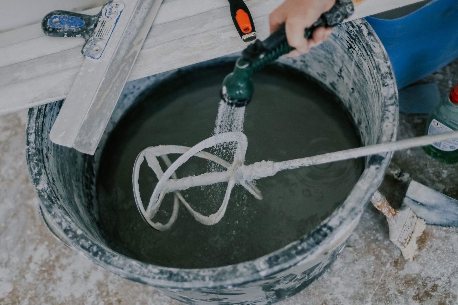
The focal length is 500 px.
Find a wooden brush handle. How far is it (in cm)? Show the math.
Position in the image: (383, 205)
Edges: (373, 195), (394, 218)
Span in the image = √((394 − 373)² + (218 − 195)²) = 31 px
Actual span ≈ 7.1 cm
Distance from the camera = focal length × actual span ÷ span in the image = 500 × 7.1 ÷ 31 = 114.5 cm
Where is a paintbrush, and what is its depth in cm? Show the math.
Position in the image: (400, 225)
Edges: (377, 190), (416, 249)
Span in the image = √((416 − 377)² + (249 − 190)²) = 71 px
Actual span ≈ 17.1 cm
Distance from the camera = focal length × actual span ÷ span in the image = 500 × 17.1 ÷ 71 = 120.4 cm
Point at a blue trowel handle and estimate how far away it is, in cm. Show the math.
Position in the image: (68, 24)
Edges: (41, 23), (96, 24)
Span in the image = √((96 − 41)² + (24 − 23)²) = 55 px
Actual span ≈ 11.2 cm
Distance from the camera = focal length × actual span ÷ span in the image = 500 × 11.2 ÷ 55 = 101.8 cm
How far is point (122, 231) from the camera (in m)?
1.21
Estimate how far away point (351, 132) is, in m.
1.25
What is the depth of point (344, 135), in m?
1.25
